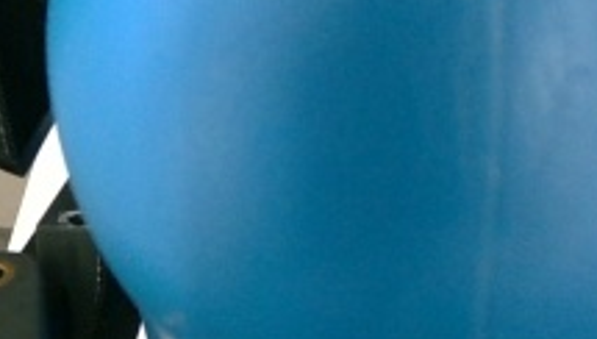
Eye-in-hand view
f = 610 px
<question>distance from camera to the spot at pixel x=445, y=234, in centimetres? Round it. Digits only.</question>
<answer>5</answer>
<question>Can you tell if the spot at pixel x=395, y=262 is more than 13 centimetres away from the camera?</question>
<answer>nope</answer>
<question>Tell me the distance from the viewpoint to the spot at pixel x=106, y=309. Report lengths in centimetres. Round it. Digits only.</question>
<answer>8</answer>
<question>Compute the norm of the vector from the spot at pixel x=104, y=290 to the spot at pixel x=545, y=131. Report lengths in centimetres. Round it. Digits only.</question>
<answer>6</answer>
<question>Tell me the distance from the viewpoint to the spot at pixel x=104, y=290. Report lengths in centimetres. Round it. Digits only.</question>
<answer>8</answer>
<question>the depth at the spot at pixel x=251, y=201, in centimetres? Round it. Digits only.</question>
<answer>5</answer>
